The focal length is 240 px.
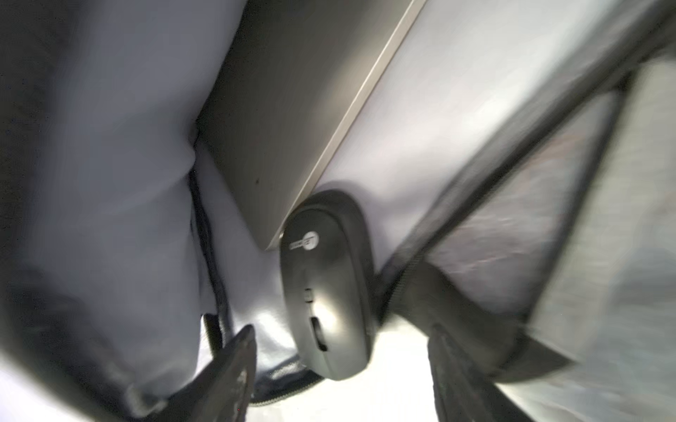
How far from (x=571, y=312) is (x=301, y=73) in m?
0.177

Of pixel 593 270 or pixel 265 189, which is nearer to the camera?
pixel 593 270

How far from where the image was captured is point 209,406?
0.064 metres

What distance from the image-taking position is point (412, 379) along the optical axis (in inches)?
5.10

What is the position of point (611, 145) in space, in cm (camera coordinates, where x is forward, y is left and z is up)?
(9.0, -10.5, 2.2)

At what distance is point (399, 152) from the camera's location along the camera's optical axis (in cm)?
13.3

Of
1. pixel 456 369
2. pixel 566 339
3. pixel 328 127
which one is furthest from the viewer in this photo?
pixel 328 127

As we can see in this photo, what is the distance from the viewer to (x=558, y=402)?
9.5 centimetres

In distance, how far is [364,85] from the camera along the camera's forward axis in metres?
0.124

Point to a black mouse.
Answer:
(326, 278)

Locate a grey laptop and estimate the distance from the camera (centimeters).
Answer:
(279,120), 16.3 centimeters

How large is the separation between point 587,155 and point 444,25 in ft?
0.268

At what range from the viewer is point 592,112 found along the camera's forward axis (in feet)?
0.304

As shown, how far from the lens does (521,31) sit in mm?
101

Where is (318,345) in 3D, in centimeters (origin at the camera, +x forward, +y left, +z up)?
(12.9, 1.0, -7.0)

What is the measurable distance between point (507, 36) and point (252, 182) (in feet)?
0.548

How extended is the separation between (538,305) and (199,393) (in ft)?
0.422

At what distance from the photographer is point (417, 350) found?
130 millimetres

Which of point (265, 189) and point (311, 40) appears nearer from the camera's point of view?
point (311, 40)
